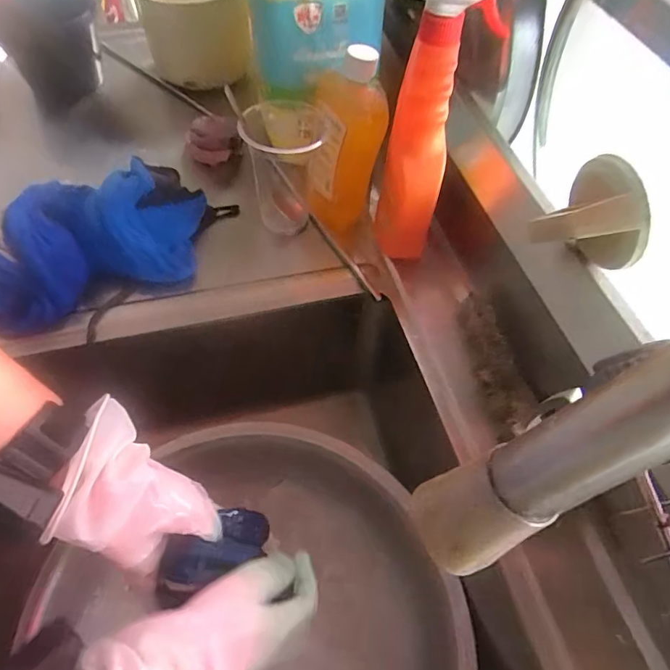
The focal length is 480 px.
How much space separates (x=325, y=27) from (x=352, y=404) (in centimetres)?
44.0

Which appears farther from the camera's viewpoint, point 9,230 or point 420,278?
point 420,278

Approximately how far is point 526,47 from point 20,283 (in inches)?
20.41

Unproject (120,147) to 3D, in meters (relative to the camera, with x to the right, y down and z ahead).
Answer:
(-0.319, -0.278, 0.689)

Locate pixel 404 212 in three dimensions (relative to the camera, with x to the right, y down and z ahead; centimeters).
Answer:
(7.4, -13.0, 50.6)

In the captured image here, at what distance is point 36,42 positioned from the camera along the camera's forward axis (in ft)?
2.068

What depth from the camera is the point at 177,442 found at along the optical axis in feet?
1.696

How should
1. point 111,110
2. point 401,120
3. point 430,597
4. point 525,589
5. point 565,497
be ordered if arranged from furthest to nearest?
point 111,110, point 430,597, point 401,120, point 525,589, point 565,497

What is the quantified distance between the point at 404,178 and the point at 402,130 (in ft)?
0.175

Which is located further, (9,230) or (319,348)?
(319,348)

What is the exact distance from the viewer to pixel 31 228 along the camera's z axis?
1.433 ft

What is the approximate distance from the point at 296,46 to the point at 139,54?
0.372 m

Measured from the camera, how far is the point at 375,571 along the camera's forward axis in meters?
0.515

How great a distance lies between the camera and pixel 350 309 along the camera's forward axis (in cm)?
54.4

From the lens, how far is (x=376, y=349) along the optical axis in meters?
0.577

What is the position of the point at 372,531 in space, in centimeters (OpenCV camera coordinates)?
(4.0, 21.6, 52.5)

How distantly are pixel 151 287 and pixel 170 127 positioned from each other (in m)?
0.326

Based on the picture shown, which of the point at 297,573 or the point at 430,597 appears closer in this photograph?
the point at 297,573

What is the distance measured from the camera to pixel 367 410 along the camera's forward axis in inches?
25.66

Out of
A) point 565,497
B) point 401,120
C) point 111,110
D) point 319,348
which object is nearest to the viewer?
point 565,497

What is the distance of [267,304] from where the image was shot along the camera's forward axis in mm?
473

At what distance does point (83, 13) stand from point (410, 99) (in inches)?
20.80

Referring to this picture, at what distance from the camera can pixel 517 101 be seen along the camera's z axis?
1.625 ft
